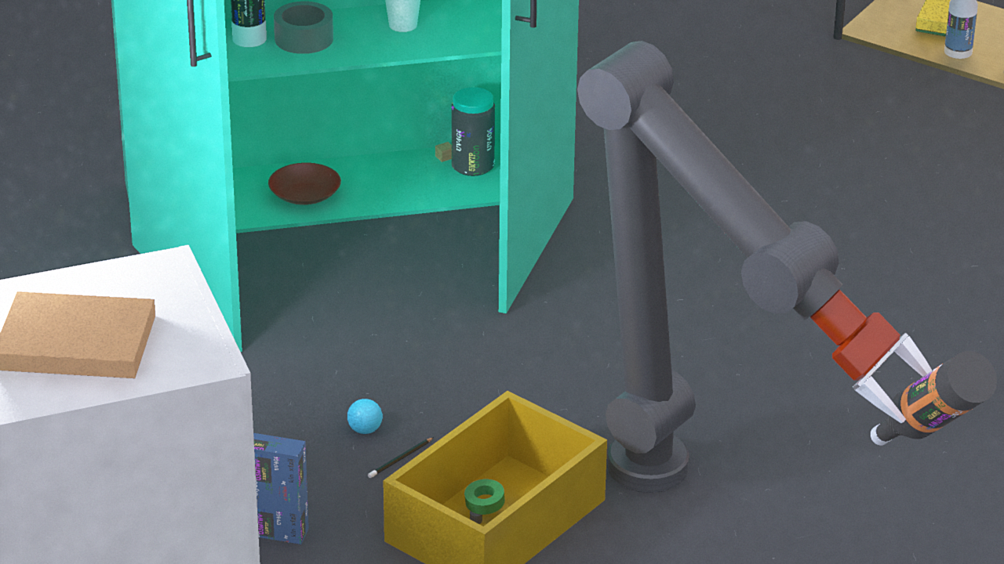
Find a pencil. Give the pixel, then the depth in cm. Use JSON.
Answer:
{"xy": [399, 457], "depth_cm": 457.4}

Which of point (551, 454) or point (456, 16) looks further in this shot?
point (456, 16)

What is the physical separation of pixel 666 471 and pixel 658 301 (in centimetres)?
30.2

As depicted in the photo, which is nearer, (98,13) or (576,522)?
(576,522)

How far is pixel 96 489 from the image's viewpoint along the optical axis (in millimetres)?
3746

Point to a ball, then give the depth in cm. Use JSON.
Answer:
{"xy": [365, 416], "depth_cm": 460.0}

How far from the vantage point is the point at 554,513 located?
4.39 metres

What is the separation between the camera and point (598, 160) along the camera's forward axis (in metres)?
5.33

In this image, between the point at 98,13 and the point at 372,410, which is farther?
the point at 98,13

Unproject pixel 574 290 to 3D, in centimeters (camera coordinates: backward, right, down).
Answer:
(-498.2, 12.7, 1.4)

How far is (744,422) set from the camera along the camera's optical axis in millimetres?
4671

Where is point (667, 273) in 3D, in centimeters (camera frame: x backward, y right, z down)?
(-502.7, 29.1, -1.5)

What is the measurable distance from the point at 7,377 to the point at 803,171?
202.7cm

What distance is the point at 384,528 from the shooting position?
14.420 feet

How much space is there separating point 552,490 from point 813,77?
60.31 inches

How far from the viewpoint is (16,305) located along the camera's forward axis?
3806 millimetres

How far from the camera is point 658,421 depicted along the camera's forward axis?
443.9 cm

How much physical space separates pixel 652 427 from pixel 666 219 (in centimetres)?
81.3

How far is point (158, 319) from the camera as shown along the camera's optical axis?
3.83 metres
